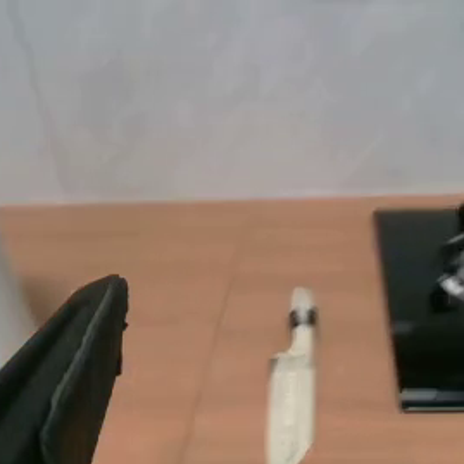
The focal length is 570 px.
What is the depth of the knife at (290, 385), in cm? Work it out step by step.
Real size: about 4.5 cm
Edge pixels: (269, 385), (314, 387)
Apparent size = sqrt((314 - 269)^2 + (387 - 385)^2) = 45 px
Depth = focal length * real size / apparent size = 570 * 4.5 / 45 = 57.0 cm
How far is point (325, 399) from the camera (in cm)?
55.4
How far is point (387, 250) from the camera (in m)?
0.779
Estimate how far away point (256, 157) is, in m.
0.929
